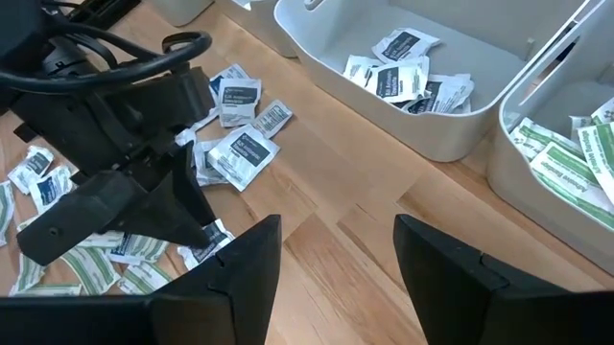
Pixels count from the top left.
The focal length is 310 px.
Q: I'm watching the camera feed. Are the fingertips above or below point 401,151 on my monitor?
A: below
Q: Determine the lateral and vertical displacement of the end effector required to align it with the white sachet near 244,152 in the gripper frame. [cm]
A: left by 7.7 cm and down by 3.2 cm
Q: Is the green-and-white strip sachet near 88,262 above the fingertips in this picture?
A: no
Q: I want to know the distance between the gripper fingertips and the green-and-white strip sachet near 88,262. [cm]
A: 31.1 cm
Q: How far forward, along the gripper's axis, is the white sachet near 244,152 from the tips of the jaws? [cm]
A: 19.4 cm
